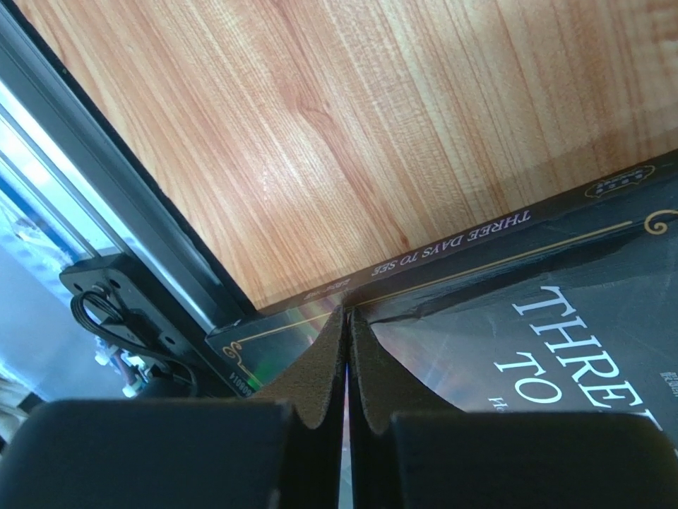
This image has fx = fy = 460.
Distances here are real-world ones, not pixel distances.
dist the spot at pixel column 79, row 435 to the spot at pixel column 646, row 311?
About 10.6 centimeters.
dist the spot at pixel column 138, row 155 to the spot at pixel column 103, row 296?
About 10.9 centimeters.
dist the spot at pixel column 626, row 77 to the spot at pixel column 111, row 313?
About 24.5 centimeters.
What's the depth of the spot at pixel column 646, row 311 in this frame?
About 9.7 centimeters.
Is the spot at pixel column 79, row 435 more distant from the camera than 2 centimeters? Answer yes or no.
Yes.
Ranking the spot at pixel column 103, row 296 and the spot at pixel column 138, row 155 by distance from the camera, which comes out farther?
The spot at pixel column 103, row 296.
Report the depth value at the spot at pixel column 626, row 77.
About 8.1 centimeters.
